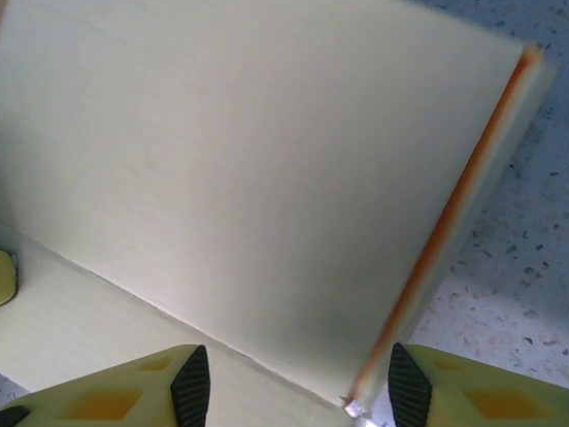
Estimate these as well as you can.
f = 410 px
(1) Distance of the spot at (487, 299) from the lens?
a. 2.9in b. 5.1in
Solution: b
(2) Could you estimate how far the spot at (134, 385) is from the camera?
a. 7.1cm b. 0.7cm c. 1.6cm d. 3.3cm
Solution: a
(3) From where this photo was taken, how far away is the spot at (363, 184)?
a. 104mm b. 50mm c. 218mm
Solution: a
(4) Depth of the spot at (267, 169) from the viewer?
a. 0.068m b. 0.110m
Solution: b
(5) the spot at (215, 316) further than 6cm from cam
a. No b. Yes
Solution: b
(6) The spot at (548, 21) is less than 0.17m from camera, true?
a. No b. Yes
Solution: b
